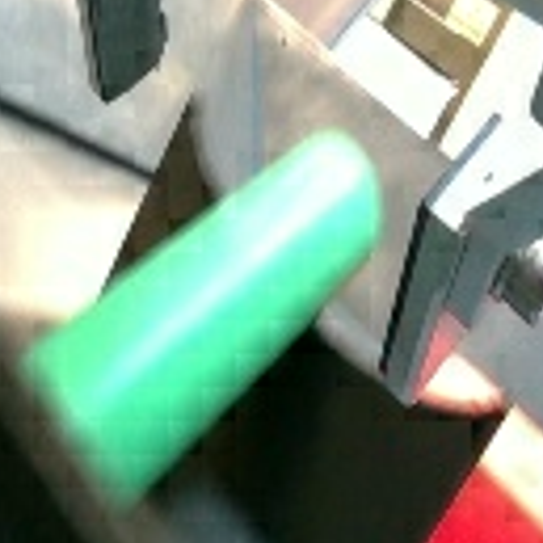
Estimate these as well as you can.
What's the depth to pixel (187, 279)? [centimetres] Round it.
14 centimetres.
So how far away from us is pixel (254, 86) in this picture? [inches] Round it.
27 inches.
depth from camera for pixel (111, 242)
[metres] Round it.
0.33 metres.
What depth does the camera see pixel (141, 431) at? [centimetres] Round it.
12 centimetres.
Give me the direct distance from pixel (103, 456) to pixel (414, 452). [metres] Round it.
0.09 metres.
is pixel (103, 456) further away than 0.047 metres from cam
Yes.
